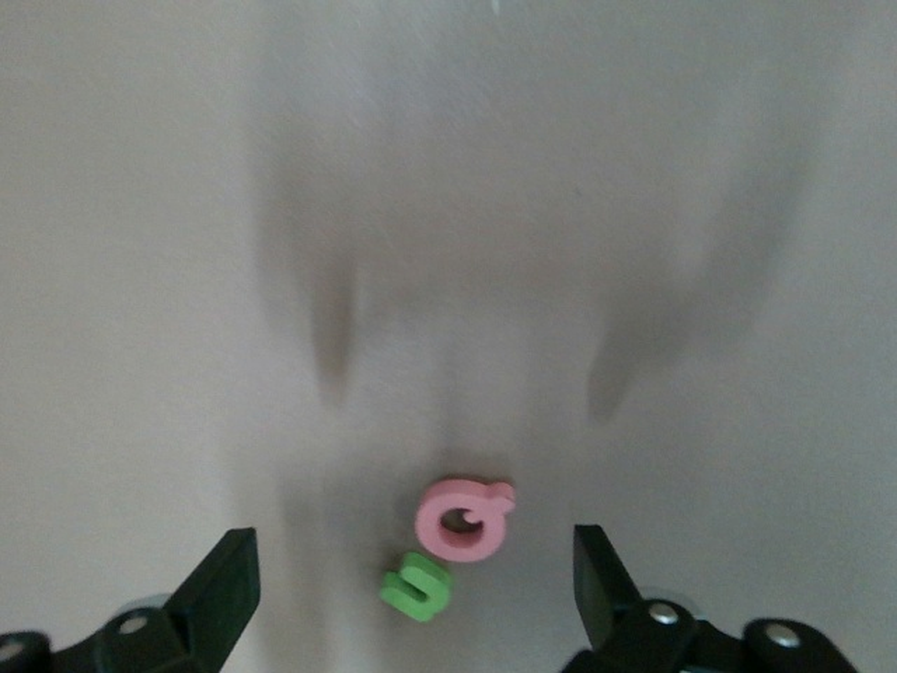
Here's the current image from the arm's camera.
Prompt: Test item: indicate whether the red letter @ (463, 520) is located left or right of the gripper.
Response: right

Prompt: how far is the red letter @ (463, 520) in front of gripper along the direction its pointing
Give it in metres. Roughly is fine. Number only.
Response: 0.05

